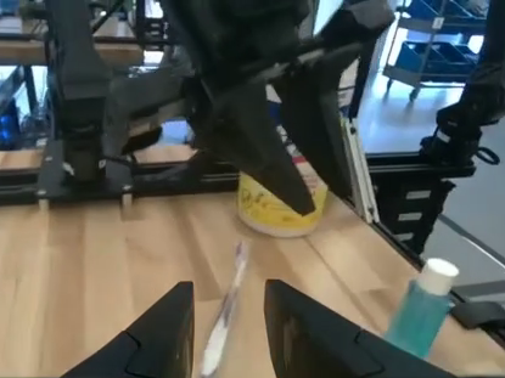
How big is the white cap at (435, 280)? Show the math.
Actual size ≈ 2.9 cm
Opposite edges: (429, 292), (446, 260)
Size in the image = √((446 − 429)² + (292 − 260)²) = 36 px
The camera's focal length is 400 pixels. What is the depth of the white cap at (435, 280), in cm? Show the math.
Depth = focal length × actual size ÷ size in the image = 400 × 2.9 ÷ 36 = 32.2 cm
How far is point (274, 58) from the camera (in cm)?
20.9
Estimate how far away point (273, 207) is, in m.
0.460
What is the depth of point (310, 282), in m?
0.414
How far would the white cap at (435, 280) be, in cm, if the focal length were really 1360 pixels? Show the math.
Depth = focal length × actual size ÷ size in the image = 1360 × 2.9 ÷ 36 = 109.6 cm
